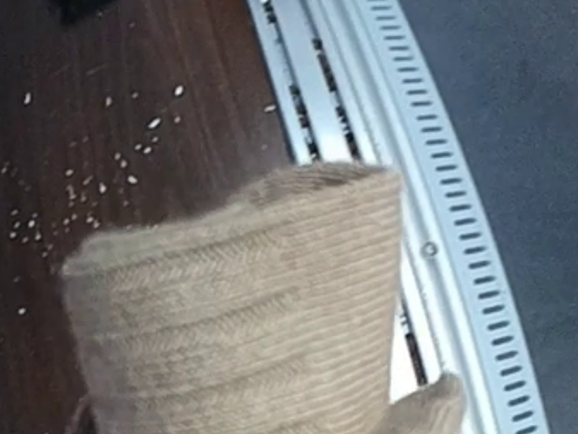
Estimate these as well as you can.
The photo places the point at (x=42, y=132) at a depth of 0.395 m.
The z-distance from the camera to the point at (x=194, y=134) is 0.409 m.
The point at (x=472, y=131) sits 0.438 m from the camera.
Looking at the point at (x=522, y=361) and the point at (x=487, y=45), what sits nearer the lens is the point at (x=522, y=361).
